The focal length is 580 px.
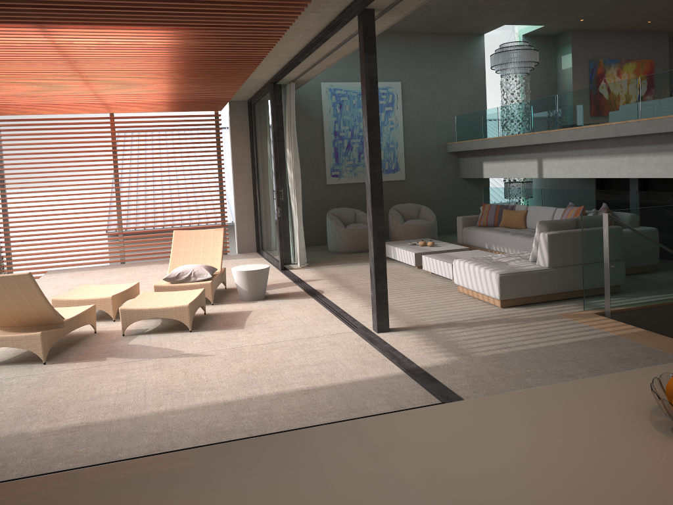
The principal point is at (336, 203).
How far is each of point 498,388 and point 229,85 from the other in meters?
5.67

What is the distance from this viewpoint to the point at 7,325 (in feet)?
17.5

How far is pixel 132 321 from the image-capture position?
5.77m

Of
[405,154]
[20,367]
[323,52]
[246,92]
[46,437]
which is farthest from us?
[405,154]

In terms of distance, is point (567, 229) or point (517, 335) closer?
point (517, 335)

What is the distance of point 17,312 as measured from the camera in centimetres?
515

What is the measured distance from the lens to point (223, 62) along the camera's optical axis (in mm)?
6384

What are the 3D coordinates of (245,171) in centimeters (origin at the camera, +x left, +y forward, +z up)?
(178, 1134, 63)

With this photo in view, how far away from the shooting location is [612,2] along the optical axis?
34.8 feet

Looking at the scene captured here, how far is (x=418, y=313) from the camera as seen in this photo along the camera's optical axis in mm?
5987

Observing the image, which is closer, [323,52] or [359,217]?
[323,52]

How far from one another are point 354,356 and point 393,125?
7955 millimetres

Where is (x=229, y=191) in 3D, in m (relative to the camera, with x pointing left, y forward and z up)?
(2.87, 15.59, 0.32)

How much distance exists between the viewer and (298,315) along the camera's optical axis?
6243mm

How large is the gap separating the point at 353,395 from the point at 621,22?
11.4 meters

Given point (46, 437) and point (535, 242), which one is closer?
point (46, 437)

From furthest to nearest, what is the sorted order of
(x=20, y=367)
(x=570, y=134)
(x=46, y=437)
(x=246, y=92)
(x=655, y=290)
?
1. (x=246, y=92)
2. (x=570, y=134)
3. (x=655, y=290)
4. (x=20, y=367)
5. (x=46, y=437)

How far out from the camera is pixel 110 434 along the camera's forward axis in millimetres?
3564

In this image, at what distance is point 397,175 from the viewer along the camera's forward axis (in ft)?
40.0

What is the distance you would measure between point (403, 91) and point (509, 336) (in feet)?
26.1

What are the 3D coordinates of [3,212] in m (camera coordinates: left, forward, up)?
(5.88, 10.25, -0.15)

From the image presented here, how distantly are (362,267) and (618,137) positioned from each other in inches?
162

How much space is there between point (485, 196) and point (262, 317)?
7728 millimetres
